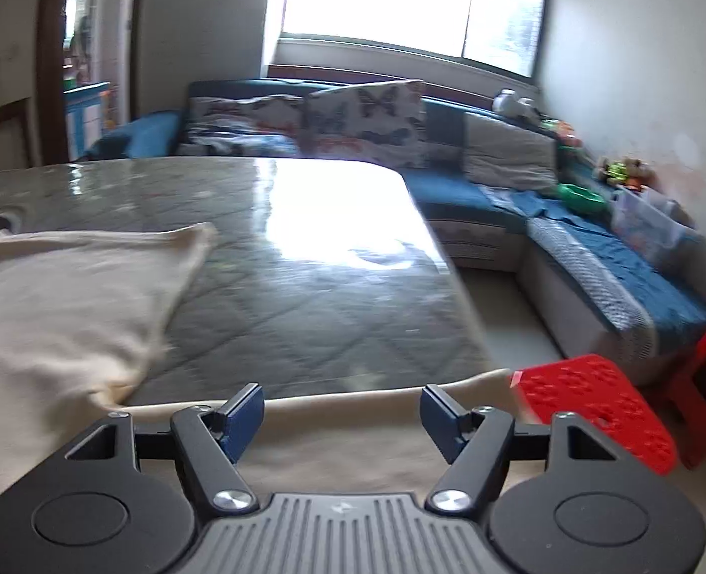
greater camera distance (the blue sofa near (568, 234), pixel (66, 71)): pixel (66, 71)
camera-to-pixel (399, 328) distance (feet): 0.9
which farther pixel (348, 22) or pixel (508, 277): pixel (348, 22)
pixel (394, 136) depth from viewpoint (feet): 6.0
